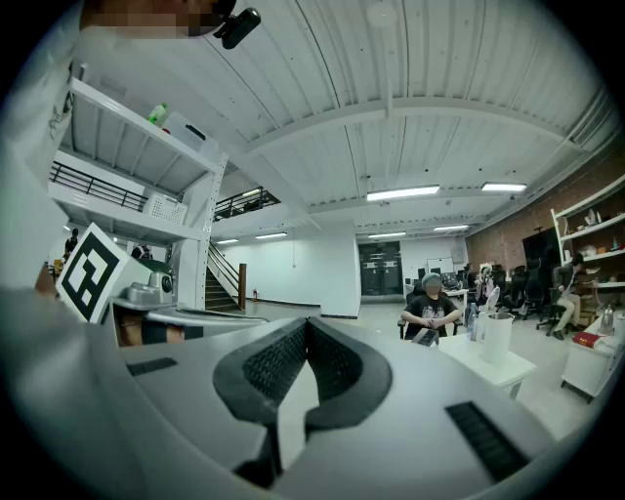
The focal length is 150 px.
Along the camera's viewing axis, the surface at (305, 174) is 91.0 inches out.
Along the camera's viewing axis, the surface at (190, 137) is 24.9 inches out.
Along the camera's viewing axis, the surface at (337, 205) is 125.9 inches out.
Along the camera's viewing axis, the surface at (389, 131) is 55.1 inches out.
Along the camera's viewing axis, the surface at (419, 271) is 159.9 inches out.
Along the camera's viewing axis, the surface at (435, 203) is 118.8 inches out.
